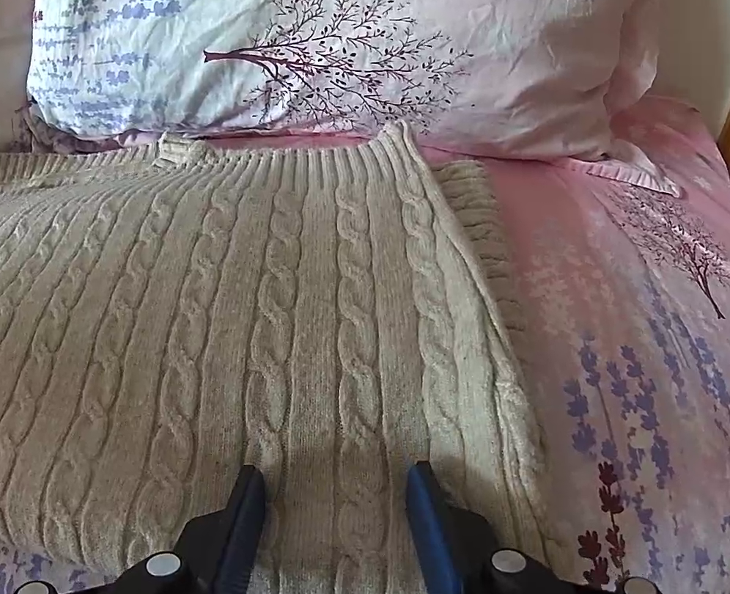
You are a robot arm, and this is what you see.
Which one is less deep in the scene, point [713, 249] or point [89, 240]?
Point [89, 240]

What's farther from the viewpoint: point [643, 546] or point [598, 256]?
Point [598, 256]

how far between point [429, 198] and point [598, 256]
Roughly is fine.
0.10m

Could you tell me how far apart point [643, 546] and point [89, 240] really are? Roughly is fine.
0.24m

